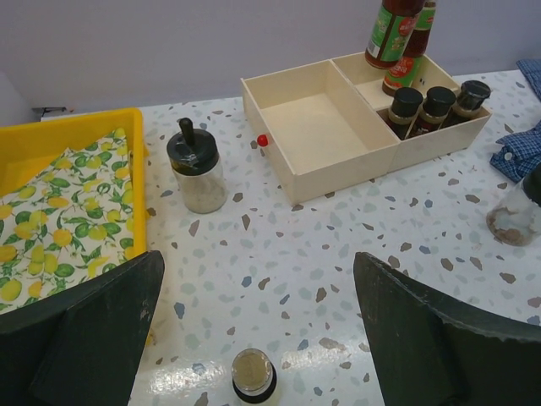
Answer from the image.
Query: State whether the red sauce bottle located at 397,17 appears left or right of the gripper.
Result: Right
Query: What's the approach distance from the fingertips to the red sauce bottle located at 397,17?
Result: Approximately 38.7 cm
